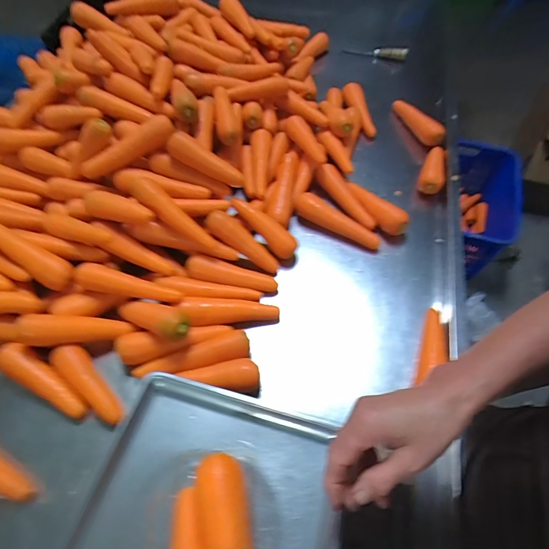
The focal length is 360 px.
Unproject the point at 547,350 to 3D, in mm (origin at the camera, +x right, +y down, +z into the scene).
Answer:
(236, 66, 309)

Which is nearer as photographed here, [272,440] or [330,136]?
[272,440]

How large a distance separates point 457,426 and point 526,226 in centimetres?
200.3

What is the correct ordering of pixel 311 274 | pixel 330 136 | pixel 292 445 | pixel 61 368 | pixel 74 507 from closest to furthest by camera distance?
1. pixel 292 445
2. pixel 74 507
3. pixel 61 368
4. pixel 311 274
5. pixel 330 136

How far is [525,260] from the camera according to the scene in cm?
206.8

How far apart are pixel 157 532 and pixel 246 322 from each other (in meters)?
0.296

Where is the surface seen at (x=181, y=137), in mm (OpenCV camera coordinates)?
(-158, -231, 604)

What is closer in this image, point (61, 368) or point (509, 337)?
point (509, 337)

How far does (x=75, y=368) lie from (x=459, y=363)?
49.2 cm

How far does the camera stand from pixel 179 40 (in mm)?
750

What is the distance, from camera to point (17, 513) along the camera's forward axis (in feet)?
1.435

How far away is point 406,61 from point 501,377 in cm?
112.9

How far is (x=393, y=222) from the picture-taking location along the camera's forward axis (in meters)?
0.664

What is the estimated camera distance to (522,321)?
0.353 m

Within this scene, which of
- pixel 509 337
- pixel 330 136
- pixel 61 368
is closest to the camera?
pixel 509 337

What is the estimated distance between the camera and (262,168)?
2.342 ft

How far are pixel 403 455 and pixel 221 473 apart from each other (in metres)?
0.163

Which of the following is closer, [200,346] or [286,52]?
[200,346]

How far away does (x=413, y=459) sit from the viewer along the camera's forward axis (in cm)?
28.4

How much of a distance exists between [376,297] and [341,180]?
0.841ft

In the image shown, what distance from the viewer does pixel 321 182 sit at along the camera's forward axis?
734 millimetres

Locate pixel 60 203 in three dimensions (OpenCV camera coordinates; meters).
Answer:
(-0.405, -0.134, 0.677)

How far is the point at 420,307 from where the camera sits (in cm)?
60.1
